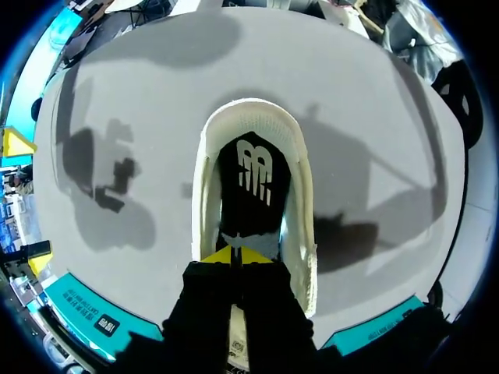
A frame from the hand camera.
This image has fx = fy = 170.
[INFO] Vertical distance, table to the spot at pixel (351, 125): 0.000 m
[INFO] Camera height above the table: 0.182 m
